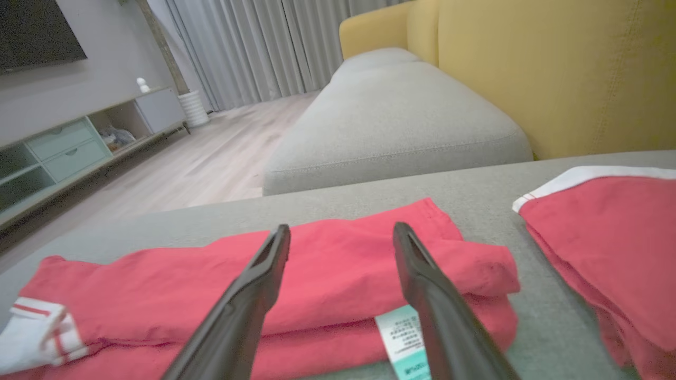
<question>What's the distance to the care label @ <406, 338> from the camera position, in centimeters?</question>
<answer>That's 14.2 cm.</answer>
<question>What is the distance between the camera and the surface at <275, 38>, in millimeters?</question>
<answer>Looks like 3127 mm.</answer>
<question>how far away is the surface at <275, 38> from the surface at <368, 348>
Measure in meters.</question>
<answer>About 3.773 m apart.</answer>
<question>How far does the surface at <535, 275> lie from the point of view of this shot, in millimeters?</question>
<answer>It's roughly 168 mm from the lens.</answer>
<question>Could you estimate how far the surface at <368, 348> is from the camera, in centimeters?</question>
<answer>About 14.4 cm from the camera.</answer>
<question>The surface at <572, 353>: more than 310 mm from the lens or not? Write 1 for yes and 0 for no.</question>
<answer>0</answer>
